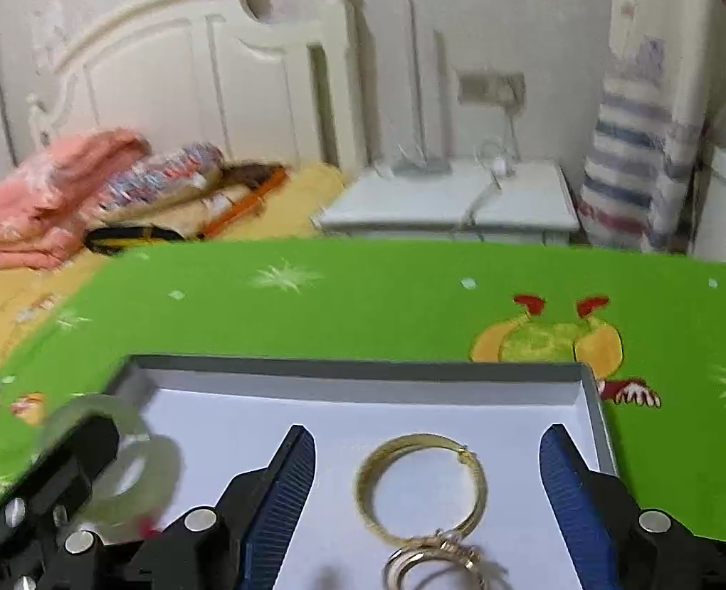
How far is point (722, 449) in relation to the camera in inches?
6.61

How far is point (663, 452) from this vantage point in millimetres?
179

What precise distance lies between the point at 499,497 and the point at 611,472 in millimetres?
54

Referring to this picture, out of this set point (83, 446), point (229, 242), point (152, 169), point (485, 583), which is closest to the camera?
point (83, 446)

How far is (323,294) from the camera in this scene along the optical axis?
1.195ft

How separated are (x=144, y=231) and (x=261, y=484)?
97.2 cm

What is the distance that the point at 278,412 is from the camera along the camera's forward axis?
9.90 inches

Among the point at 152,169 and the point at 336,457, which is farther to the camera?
the point at 152,169

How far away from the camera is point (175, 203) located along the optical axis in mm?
971

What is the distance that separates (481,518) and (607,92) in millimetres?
873

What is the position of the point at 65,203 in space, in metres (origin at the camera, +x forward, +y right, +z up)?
(1.069, -0.895, 0.283)

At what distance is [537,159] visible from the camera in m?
1.095

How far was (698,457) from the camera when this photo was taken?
0.169 m

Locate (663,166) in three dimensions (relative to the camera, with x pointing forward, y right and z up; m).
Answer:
(0.546, 0.455, 0.211)

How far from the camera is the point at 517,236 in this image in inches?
31.41

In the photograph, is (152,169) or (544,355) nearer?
(544,355)

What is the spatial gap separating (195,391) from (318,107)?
1077mm

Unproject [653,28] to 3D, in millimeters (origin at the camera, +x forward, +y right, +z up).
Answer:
(570, 509, 515)

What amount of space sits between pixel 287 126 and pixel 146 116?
57.4 centimetres

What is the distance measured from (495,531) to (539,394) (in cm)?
8.1

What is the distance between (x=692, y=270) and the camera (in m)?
0.316

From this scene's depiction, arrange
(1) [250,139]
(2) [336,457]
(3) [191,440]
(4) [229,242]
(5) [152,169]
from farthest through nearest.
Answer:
(1) [250,139]
(5) [152,169]
(4) [229,242]
(3) [191,440]
(2) [336,457]

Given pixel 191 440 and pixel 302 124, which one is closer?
pixel 191 440
